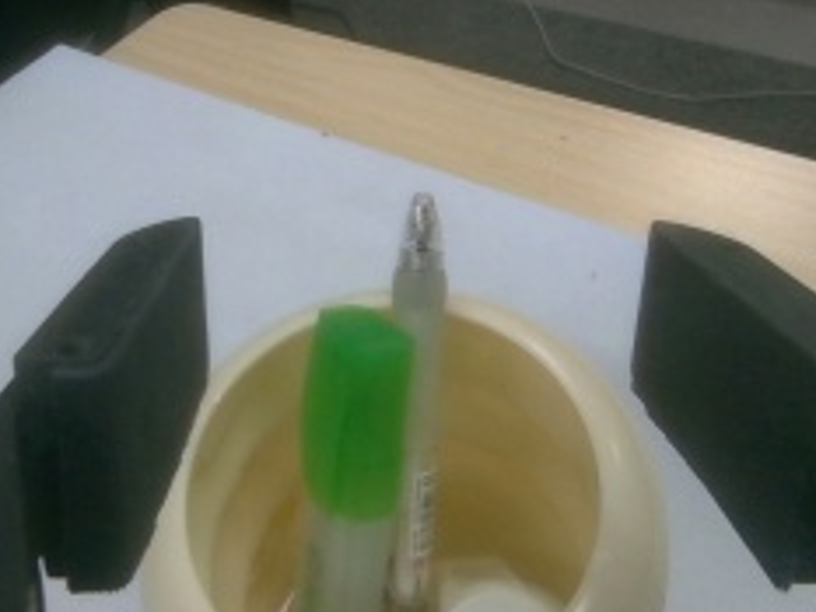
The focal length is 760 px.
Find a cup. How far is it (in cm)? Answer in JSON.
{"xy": [509, 456], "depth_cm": 17.9}
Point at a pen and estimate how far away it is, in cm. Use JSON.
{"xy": [418, 295], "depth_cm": 15.9}
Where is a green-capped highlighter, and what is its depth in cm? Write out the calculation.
Location: (355, 389)
Opposite edges: (304, 470), (402, 479)
Span in pixels = sqrt((402 - 304)^2 + (479 - 470)^2) = 98 px
Real span: about 2.0 cm
Distance = focal length * real span / span in pixels = 760 * 2.0 / 98 = 15.5 cm
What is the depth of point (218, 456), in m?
0.161
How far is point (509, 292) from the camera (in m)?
0.291
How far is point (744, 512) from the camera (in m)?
0.078
